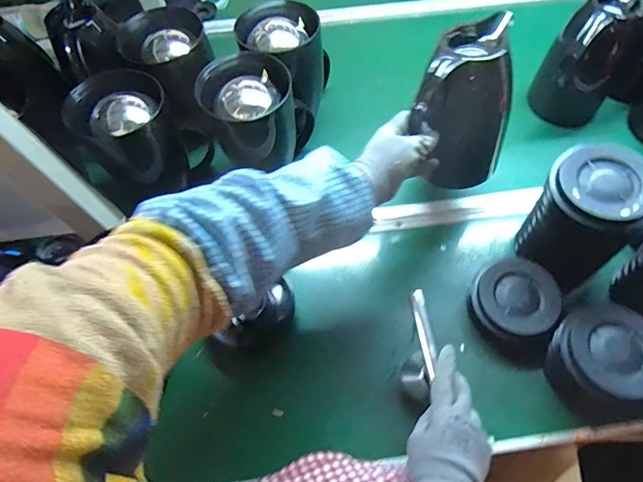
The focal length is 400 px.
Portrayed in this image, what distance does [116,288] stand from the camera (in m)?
0.268

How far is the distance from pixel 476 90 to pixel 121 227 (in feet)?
1.373

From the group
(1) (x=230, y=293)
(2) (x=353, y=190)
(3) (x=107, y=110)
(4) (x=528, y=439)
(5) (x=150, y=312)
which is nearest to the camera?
(5) (x=150, y=312)

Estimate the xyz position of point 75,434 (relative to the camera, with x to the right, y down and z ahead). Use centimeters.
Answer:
(-12.4, 9.8, 21.2)

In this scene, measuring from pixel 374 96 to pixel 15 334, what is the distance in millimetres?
929

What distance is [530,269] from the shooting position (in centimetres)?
55.0

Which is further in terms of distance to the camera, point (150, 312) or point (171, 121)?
point (171, 121)

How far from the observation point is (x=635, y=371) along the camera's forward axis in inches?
17.33

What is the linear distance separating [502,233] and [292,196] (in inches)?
16.00

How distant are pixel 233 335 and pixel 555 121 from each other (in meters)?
0.712

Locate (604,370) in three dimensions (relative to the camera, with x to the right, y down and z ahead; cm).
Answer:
(33.1, 15.1, 44.4)

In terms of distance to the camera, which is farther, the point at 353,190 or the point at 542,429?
the point at 542,429

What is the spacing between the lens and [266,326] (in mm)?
570

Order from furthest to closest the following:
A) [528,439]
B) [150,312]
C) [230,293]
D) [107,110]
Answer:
[107,110] → [528,439] → [230,293] → [150,312]

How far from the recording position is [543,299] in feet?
1.723

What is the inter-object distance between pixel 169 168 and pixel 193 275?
0.424 m

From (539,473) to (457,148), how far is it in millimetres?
454

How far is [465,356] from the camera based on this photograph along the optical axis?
1.780 ft

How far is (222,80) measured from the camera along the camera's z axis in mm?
587

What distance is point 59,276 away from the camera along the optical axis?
261mm

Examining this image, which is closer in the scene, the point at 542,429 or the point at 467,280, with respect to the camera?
the point at 542,429

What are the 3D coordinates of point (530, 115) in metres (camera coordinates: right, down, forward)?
(0.417, -0.250, 0.775)

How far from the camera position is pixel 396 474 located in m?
0.446
